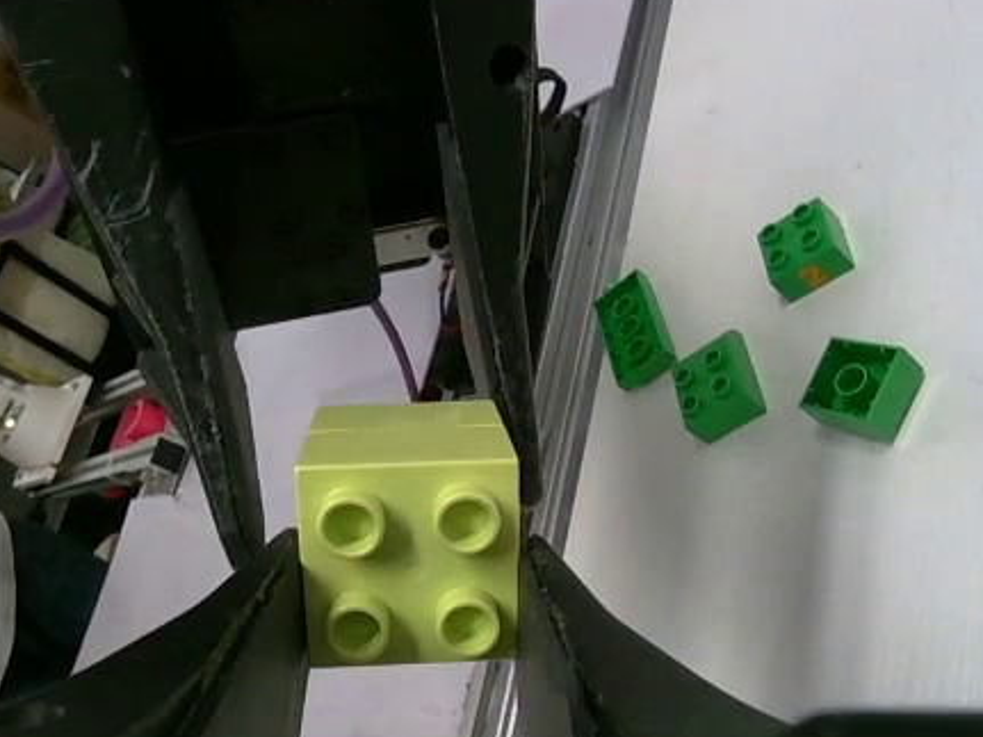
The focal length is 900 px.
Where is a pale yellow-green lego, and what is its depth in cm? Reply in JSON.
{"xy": [402, 487], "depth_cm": 12.4}
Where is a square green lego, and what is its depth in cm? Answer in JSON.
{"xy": [717, 386], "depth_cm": 39.6}
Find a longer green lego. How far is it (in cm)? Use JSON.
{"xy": [863, 386], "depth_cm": 33.7}
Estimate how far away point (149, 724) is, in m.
0.073
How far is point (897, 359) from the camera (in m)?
0.330
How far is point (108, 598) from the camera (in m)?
0.918
